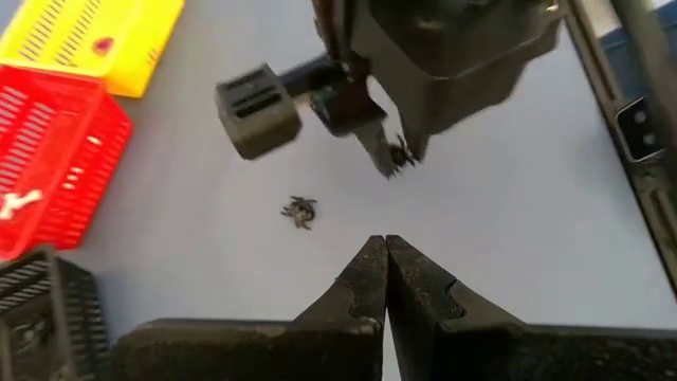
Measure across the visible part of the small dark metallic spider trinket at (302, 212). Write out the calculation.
Actual span ≈ 2.6 cm
Edge pixels: (284, 209), (314, 215)
Apparent span = √((314 − 284)² + (215 − 209)²) = 31 px
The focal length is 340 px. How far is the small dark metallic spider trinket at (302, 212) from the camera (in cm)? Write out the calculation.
Distance = focal length × actual span / apparent span = 340 × 2.6 / 31 = 28.5 cm
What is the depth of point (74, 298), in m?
0.244
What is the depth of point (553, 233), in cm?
26.2
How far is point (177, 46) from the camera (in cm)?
35.5
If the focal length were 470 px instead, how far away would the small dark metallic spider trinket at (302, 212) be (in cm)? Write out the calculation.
Distance = focal length × actual span / apparent span = 470 × 2.6 / 31 = 39.4 cm
